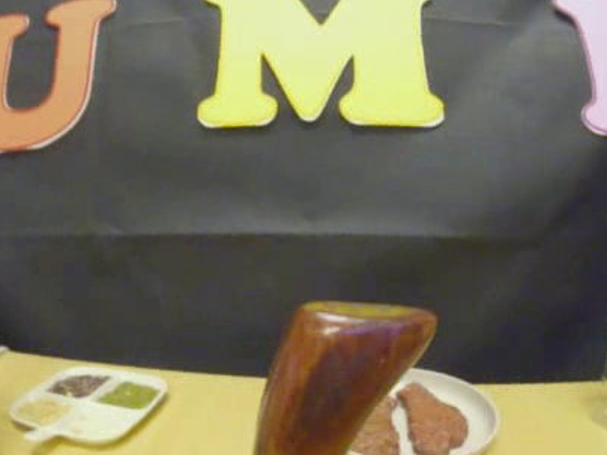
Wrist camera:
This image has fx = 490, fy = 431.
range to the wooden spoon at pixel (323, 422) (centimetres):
9.5
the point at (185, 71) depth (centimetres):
71.2
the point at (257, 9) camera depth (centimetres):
70.8
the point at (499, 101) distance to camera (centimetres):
70.2
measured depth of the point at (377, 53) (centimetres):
71.1
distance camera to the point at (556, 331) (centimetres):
71.4
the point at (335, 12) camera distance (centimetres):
70.7
